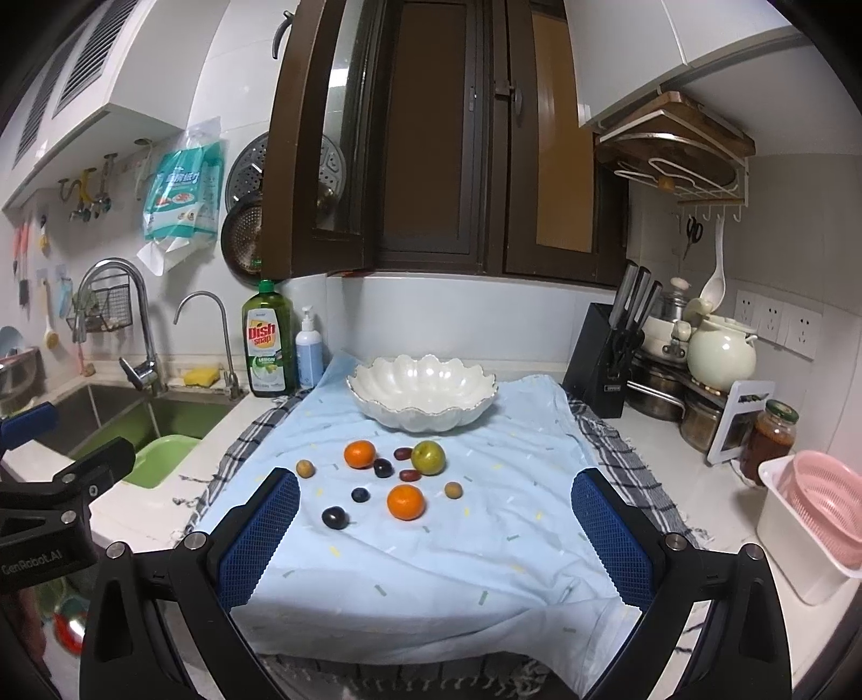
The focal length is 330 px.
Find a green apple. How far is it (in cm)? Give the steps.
Position in the image: (429, 457)
Edges: (410, 458), (445, 458)
Apparent size = 445 − 410 = 35 px
Real size ≈ 4.8 cm
Depth = focal length × real size ÷ apparent size = 330 × 4.8 ÷ 35 = 45.3 cm
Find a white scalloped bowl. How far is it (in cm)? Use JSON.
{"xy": [426, 394], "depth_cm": 70.0}
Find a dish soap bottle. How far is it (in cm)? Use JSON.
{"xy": [268, 334], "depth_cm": 61.5}
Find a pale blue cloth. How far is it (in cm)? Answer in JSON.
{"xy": [498, 567], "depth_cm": 29.4}
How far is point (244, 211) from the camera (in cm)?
58.4
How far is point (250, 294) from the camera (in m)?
0.691
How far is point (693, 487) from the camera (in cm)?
40.0
